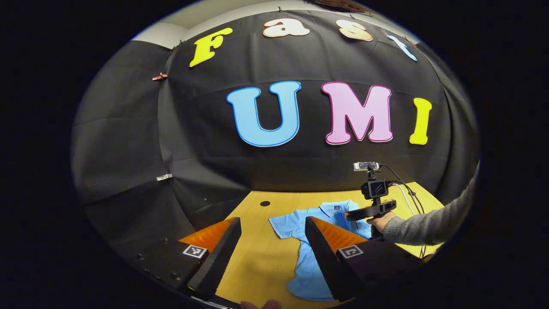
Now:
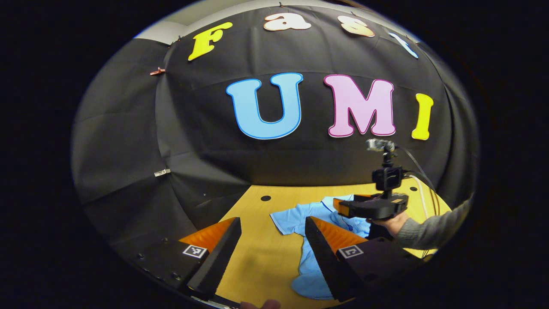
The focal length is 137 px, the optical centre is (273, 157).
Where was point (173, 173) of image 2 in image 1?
[175, 177]
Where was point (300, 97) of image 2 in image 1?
[298, 105]
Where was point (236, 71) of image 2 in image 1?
[236, 79]
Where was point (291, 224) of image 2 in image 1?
[289, 229]
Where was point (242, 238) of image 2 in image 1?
[242, 240]
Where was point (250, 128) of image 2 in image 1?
[250, 135]
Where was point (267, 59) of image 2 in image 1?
[266, 67]
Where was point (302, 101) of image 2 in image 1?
[300, 109]
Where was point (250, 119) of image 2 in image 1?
[250, 126]
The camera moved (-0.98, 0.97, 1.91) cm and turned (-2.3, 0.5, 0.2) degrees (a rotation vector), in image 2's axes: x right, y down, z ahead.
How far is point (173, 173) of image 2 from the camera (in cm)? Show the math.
In image 1: (175, 177)
Lens distortion: too large to triangulate
Depth ≈ 62.0 cm
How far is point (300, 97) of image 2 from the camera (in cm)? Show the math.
In image 1: (298, 105)
Lens distortion: too large to triangulate
Depth ≈ 50.9 cm
